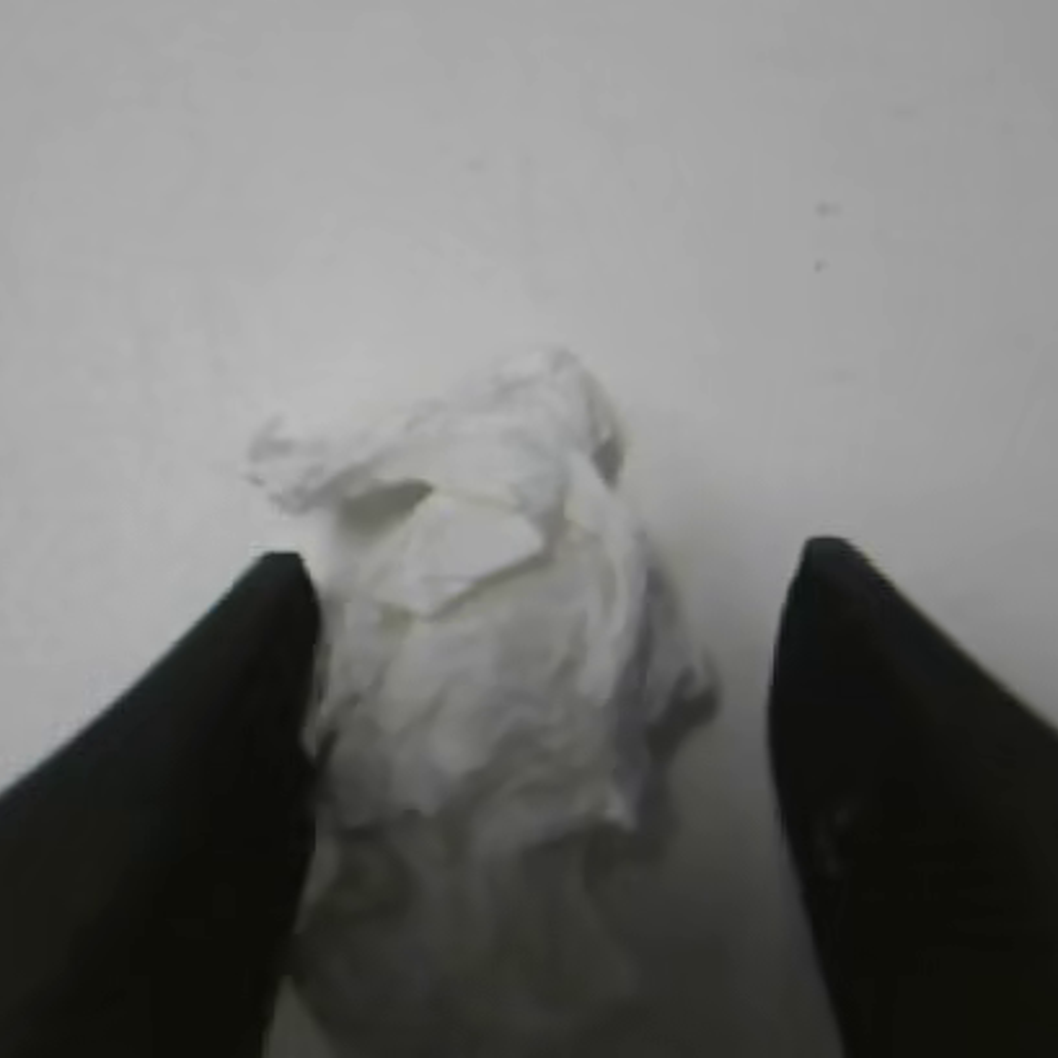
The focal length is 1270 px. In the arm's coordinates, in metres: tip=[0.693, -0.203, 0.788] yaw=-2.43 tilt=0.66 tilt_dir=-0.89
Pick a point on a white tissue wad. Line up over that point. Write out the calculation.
White tissue wad: at (503, 668)
Going straight down, the gripper lands at: (557, 655)
Error right in the picture ≈ -0.006 m
Error up in the picture ≈ -0.002 m
Picture right, in the arm's axes = (cos(yaw), sin(yaw)) = (cos(-2.43), sin(-2.43)) = (-0.757, -0.653)
Picture up, in the arm's axes = (-sin(yaw), cos(yaw)) = (0.653, -0.757)
Move = error right * picture right + error up * picture up = -0.006 * (-0.757, -0.653) + (-0.002) * (0.653, -0.757) = (0.003, 0.005) m
Goal = tip + move = (0.693, -0.203) + (0.003, 0.005) = (0.696, -0.198) m
Length of the move = sqrt(0.003^2 + 0.005^2) = 0.006 m
Lined up before the move (within 0.02 m)? 0.006 < 0.02, so yes
